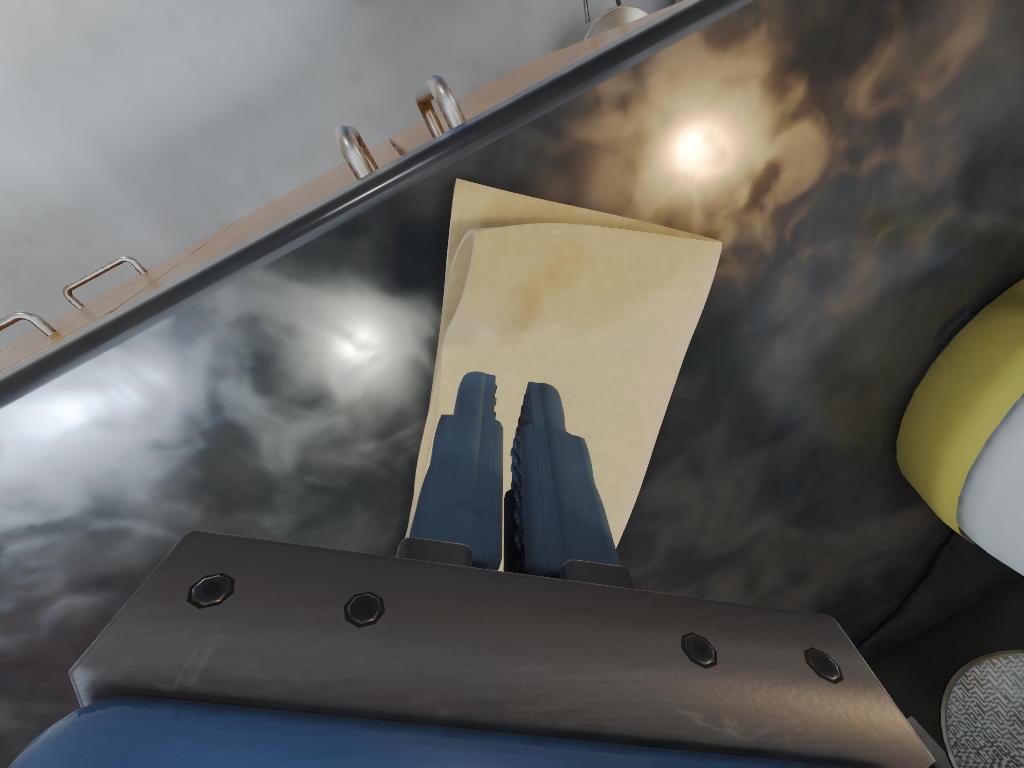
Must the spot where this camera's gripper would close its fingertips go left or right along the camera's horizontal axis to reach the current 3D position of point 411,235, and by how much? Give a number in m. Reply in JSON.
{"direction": "left", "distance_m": 0.034}

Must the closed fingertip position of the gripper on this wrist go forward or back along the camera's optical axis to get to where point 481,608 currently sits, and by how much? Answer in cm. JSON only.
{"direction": "back", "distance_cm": 9.4}

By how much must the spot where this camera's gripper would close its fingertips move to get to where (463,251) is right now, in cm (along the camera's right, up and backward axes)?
(-1.4, 5.7, -0.9)

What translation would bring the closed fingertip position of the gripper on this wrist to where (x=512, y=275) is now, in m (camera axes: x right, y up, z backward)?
(0.003, 0.048, -0.008)

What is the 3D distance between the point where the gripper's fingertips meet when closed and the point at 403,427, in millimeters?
72

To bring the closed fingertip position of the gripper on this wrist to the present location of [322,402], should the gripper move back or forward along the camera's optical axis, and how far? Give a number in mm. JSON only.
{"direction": "forward", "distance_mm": 38}

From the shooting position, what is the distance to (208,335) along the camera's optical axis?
0.550ft

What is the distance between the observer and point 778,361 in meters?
0.248

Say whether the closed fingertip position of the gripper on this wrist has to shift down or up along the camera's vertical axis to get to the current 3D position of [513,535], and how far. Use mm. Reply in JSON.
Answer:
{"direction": "down", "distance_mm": 28}

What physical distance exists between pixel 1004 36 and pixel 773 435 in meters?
0.201

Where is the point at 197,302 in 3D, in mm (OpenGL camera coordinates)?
(-110, 29, -162)

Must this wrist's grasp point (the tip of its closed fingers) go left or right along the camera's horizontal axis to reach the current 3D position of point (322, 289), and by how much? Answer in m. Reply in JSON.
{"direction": "left", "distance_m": 0.067}

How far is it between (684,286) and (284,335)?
0.162 meters

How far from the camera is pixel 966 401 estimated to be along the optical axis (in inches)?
9.94

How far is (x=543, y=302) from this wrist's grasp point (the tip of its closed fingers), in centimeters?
5.0

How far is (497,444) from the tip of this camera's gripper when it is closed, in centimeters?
4.1

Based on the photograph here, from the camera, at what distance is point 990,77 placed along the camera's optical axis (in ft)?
0.656

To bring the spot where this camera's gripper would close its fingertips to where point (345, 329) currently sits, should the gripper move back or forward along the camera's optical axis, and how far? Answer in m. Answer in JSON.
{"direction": "forward", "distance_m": 0.026}

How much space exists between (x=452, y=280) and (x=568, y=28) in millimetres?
945

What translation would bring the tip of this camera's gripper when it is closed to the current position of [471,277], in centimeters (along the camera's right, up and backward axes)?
(-1.1, 4.5, 0.0)
